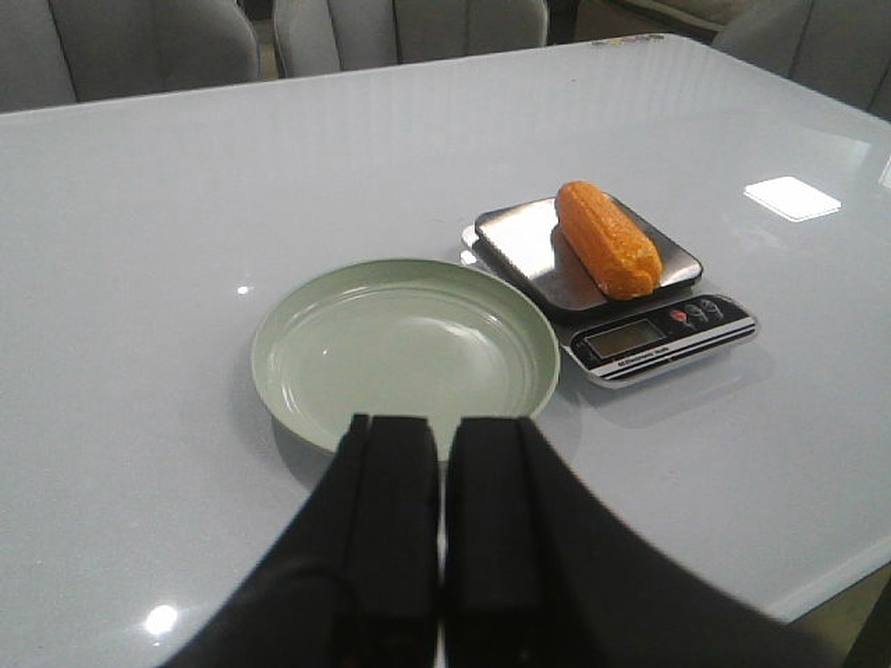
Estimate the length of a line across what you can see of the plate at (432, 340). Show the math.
True size ≈ 19.4 cm
Edges: (254, 344), (559, 370)
Apparent size = √((559 - 254)² + (370 - 344)²) = 306 px
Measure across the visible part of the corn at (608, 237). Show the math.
True size ≈ 4.5 cm
Edges: (580, 257), (632, 221)
Apparent size = √((632 - 580)² + (257 - 221)²) = 63 px
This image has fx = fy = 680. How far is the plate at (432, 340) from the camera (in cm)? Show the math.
Distance = focal length · true size / apparent size = 680 · 19.4 / 306 = 43.1 cm
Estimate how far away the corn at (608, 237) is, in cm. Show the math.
Distance = focal length · true size / apparent size = 680 · 4.5 / 63 = 48.6 cm
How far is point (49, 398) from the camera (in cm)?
43.1
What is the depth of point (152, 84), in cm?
103.6
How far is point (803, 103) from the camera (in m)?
0.89
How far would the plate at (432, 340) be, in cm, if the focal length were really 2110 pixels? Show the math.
Distance = focal length · true size / apparent size = 2110 · 19.4 / 306 = 133.8 cm
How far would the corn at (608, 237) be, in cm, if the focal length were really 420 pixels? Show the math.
Distance = focal length · true size / apparent size = 420 · 4.5 / 63 = 30.0 cm
